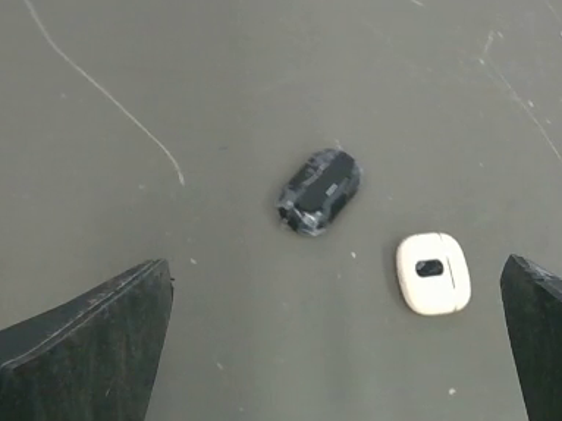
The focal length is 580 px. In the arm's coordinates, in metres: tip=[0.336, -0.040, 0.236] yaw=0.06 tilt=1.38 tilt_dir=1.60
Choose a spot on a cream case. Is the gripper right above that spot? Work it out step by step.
Cream case: pixel (433, 273)
Where the gripper would land: (277, 411)
Gap right in the image ≈ 0.093 m
Gap up in the image ≈ 0.083 m
Image right, in the arm's axes = (cos(yaw), sin(yaw)) = (cos(0.06), sin(0.06)) = (0.998, 0.060)
Image up, in the arm's axes = (-sin(yaw), cos(yaw)) = (-0.060, 0.998)
Move = gap right × image right + gap up × image up = 0.093 × (0.998, 0.060) + 0.083 × (-0.060, 0.998) = (0.088, 0.088) m
Goal = tip + move = (0.336, -0.040) + (0.088, 0.088) = (0.424, 0.048) m
Length of the move = √(0.088² + 0.088²) = 0.124 m
Lined up (within 0.02 m)? 0.124 ≥ 0.02, so no
